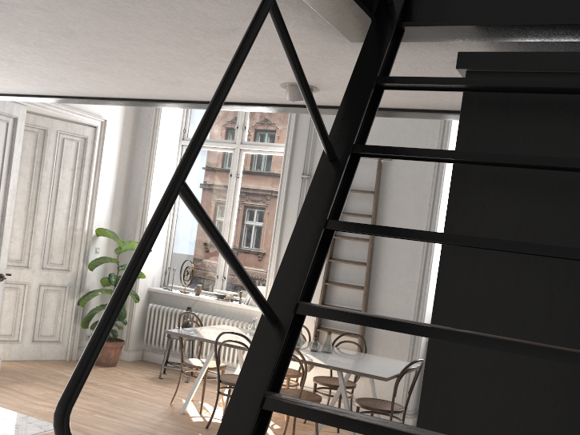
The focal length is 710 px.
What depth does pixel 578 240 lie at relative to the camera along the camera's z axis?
6.29ft

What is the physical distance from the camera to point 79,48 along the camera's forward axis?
306 cm

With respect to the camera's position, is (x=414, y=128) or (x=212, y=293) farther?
(x=212, y=293)

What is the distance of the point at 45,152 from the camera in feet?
26.4

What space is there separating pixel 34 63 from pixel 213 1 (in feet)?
5.38

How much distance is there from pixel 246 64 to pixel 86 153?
231 inches

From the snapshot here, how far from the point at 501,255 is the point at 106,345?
22.8ft

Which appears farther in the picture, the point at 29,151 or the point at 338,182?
the point at 29,151

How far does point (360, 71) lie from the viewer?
81.3 inches

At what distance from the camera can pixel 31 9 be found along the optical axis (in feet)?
8.38

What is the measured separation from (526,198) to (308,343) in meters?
5.27

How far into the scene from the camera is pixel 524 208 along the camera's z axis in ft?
6.51

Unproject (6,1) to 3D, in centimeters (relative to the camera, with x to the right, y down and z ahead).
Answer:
(-99, -75, 249)

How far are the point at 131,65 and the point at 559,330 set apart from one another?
2.20 m

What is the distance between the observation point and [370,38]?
213cm

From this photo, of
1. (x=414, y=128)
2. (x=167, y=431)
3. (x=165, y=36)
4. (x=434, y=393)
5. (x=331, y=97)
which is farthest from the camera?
(x=414, y=128)

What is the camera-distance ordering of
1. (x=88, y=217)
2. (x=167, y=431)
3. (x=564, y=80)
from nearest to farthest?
1. (x=564, y=80)
2. (x=167, y=431)
3. (x=88, y=217)

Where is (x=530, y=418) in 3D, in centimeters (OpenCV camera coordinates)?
(65, 55, 192)

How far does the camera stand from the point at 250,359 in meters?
1.66

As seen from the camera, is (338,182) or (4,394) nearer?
(338,182)

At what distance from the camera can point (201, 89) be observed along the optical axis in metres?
3.59

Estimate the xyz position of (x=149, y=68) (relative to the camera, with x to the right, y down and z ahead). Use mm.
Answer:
(-644, -680, 3266)

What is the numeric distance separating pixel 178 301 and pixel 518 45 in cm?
718
